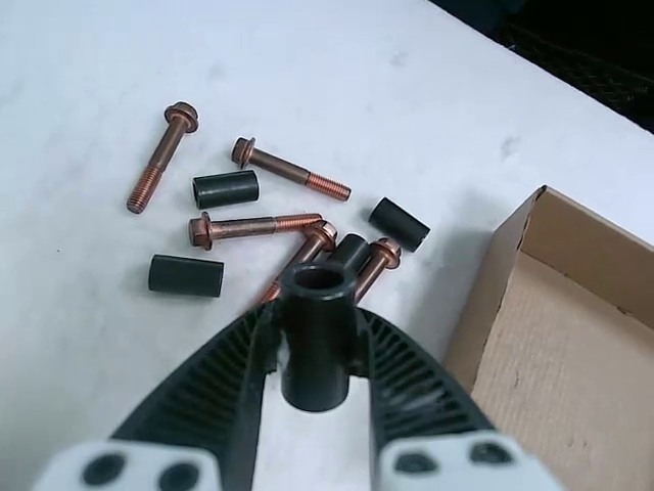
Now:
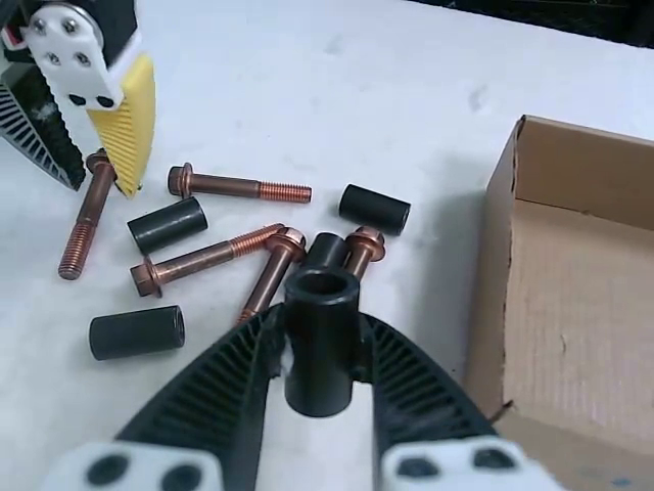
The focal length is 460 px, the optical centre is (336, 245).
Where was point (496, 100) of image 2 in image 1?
[524, 153]
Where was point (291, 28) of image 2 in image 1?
[366, 28]
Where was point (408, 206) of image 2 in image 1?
[427, 230]
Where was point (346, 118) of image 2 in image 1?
[394, 132]
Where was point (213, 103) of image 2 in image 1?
[282, 83]
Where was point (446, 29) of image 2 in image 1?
[500, 71]
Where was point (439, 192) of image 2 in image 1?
[455, 224]
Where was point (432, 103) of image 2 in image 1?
[470, 140]
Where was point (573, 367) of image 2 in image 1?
[519, 398]
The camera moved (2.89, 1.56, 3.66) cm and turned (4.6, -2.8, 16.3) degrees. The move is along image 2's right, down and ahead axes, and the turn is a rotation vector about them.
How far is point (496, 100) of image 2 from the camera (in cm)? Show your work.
Same point in image 1: (524, 153)
Lens distortion: small
With the camera's turn undone = (524, 153) rotated by (-4.6, 2.8, -16.3) degrees = (518, 137)
Disparity in y = 137 - 100 = 37 px
Pixels from centre = 137 - 245 = -108 px
Depth = (focal length * move down - pixels from centre * move ahead) / disparity = (460 * 1.56 - (-108) * 3.66) / 37 = (717.6 - (-395.28)) / 37 = 1112.88 / 37 = 30.1 cm
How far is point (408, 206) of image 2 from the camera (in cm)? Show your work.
Same point in image 1: (427, 230)
Lens distortion: small
With the camera's turn undone = (427, 230) rotated by (-4.6, 2.8, -16.3) degrees = (447, 238)
Disparity in x = 447 - 408 = 39 px
Pixels from centre = 447 - 336 = 111 px
Depth = (focal length * move right - pixels from centre * move ahead) / disparity = (460 * 2.89 - 111 * 3.66) / 39 = (1329.4 - 406.26) / 39 = 923.14 / 39 = 23.7 cm
